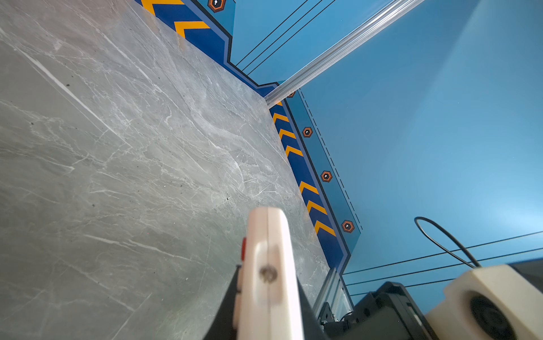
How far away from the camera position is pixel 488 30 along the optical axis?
571 millimetres

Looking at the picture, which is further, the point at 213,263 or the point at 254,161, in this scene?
the point at 254,161

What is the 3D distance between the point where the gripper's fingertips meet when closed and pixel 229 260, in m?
0.26

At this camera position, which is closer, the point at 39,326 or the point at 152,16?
the point at 39,326

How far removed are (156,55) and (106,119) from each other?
0.642 feet

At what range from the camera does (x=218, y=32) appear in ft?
1.78

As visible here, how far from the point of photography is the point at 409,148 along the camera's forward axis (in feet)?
2.14

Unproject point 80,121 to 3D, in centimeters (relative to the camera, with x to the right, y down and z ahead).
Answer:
(-21.4, -4.9, 22.2)

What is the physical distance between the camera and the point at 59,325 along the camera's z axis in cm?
15.3

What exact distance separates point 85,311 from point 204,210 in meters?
0.17

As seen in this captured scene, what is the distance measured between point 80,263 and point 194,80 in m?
0.39

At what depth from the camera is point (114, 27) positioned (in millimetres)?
316

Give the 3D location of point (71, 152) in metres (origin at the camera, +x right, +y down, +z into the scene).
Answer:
(-0.206, -0.014, 0.203)

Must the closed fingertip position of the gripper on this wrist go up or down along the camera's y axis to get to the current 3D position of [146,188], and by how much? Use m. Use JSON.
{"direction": "up", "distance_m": 0.023}

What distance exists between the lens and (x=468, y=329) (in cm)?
10.0

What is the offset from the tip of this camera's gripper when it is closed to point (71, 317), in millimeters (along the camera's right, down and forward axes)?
(-161, 68, 65)

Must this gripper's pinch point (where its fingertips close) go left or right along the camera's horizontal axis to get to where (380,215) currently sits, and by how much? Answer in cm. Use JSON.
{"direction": "right", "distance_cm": 42.2}

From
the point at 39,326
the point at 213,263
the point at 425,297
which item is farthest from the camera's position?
the point at 425,297

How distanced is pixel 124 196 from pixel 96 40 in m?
0.23

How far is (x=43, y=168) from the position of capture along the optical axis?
7.14 inches

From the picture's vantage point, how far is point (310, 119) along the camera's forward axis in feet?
2.73

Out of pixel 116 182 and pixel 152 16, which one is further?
pixel 152 16

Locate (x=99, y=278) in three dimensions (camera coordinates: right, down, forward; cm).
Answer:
(-15.9, 10.1, 18.3)

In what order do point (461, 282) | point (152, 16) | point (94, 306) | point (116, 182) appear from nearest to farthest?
1. point (461, 282)
2. point (94, 306)
3. point (116, 182)
4. point (152, 16)

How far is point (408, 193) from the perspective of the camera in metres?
0.65

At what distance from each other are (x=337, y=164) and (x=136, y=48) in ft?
2.30

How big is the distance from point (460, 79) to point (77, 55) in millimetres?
937
